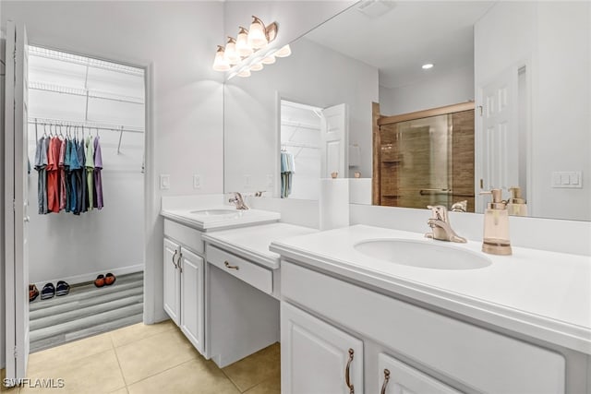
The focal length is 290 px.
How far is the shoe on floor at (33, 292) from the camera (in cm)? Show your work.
Edges: (31, 284), (31, 301)
Physical size ≈ 15.8 cm
Apparent size = 301 − 284 = 17 px
Depth = focal length × physical size / apparent size = 290 × 15.8 / 17 = 269.5 cm
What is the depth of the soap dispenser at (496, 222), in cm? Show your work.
Edges: (497, 189), (496, 255)
Physical size ≈ 20.7 cm
Apparent size = √((497 − 496)² + (255 − 189)²) = 66 px
Depth = focal length × physical size / apparent size = 290 × 20.7 / 66 = 91.0 cm
